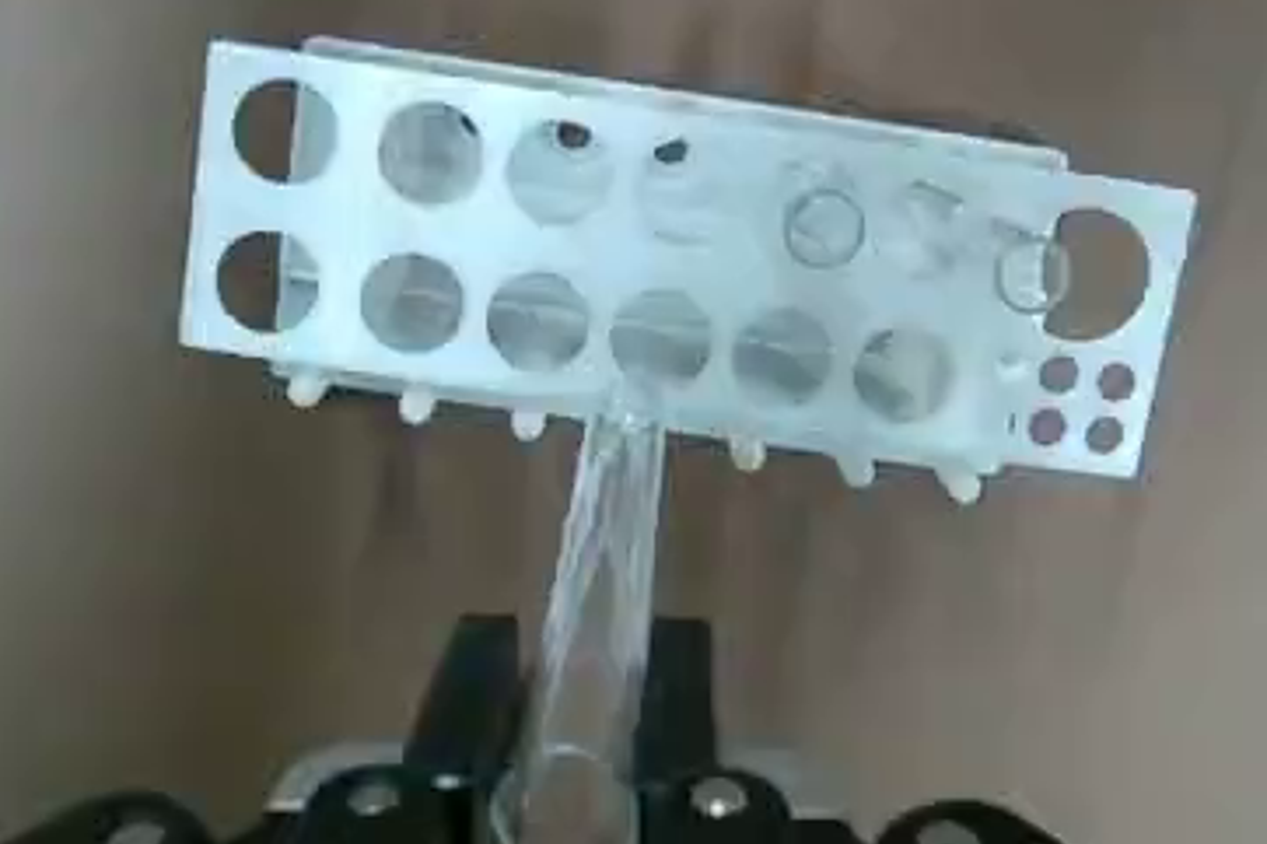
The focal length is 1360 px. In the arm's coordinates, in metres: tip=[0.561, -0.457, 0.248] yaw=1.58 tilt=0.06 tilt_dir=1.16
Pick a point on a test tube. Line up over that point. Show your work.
Test tube: pixel (565, 810)
Going straight down, the gripper lands at: (588, 690)
Offset right in the picture ≈ -0.002 m
Offset up in the picture ≈ 0.003 m
Picture right, in the arm's axes = (cos(yaw), sin(yaw)) = (cos(1.58), sin(1.58)) = (-0.009, 1.000)
Picture up, in the arm's axes = (-sin(yaw), cos(yaw)) = (-1.000, -0.009)
Move = offset right × picture right + offset up × picture up = -0.002 × (-0.009, 1.000) + 0.003 × (-1.000, -0.009) = (-0.003, -0.002) m
New position = tip + move = (0.561, -0.457) + (-0.003, -0.002) = (0.558, -0.459) m
Length of the move = √((-0.003)² + (-0.002)²) = 0.004 m
Lined up before the move (within 0.02 m)? 0.004 < 0.02, so yes
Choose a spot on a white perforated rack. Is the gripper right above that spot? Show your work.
White perforated rack: pixel (481, 232)
Going straight down, the gripper lands at: (588, 690)
Offset right in the picture ≈ -0.025 m
Offset up in the picture ≈ 0.033 m
Picture right, in the arm's axes = (cos(yaw), sin(yaw)) = (cos(1.58), sin(1.58)) = (-0.009, 1.000)
Picture up, in the arm's axes = (-sin(yaw), cos(yaw)) = (-1.000, -0.009)
Move = offset right × picture right + offset up × picture up = -0.025 × (-0.009, 1.000) + 0.033 × (-1.000, -0.009) = (-0.033, -0.025) m
New position = tip + move = (0.561, -0.457) + (-0.033, -0.025) = (0.528, -0.482) m
Length of the move = √((-0.033)² + (-0.025)²) = 0.041 m
Lined up (within 0.02 m)? 0.041 ≥ 0.02, so no
